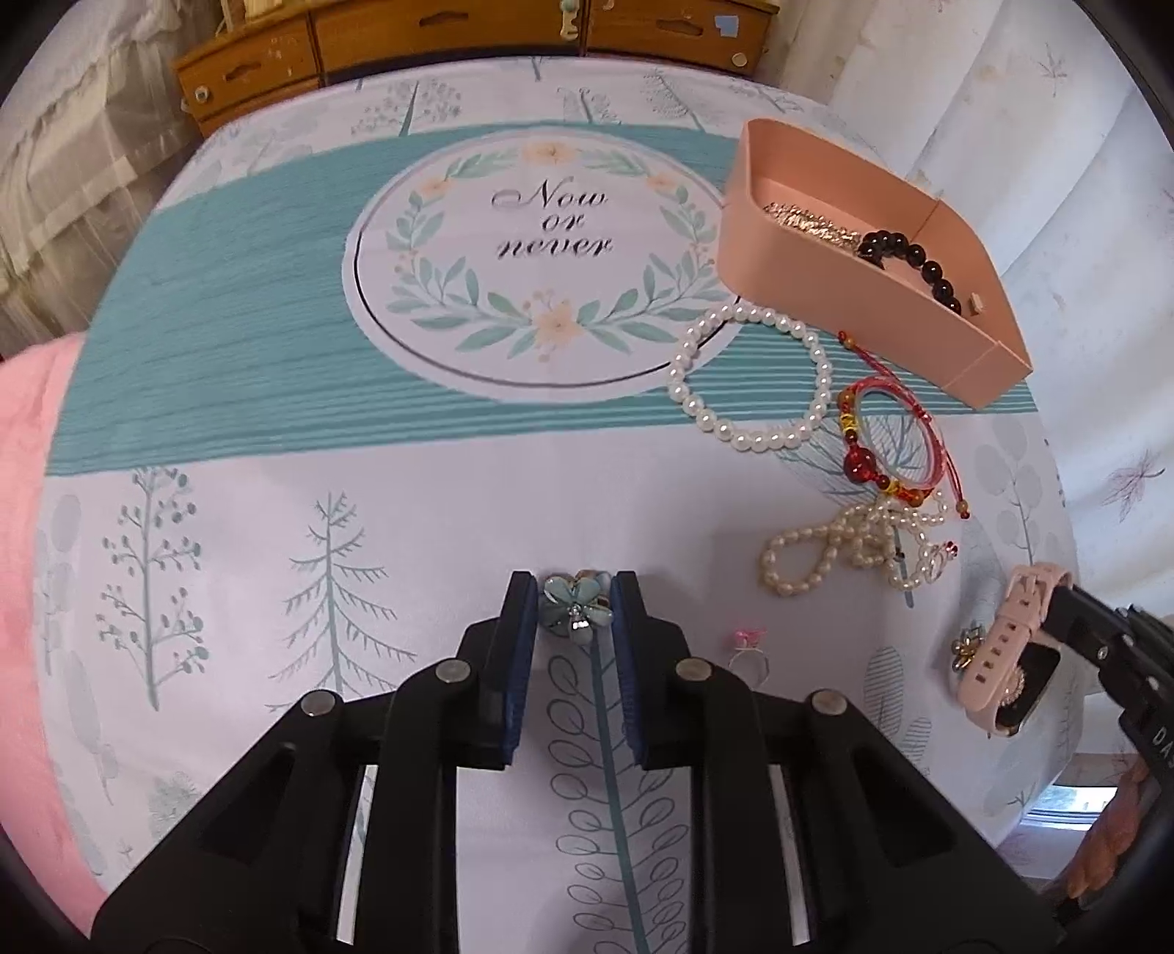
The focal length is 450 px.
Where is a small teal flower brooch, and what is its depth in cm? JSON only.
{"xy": [575, 608], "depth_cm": 13.5}
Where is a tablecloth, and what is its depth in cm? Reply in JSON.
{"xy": [293, 454], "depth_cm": 14.8}
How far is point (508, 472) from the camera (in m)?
0.152
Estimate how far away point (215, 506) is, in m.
0.138
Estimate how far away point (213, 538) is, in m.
0.134
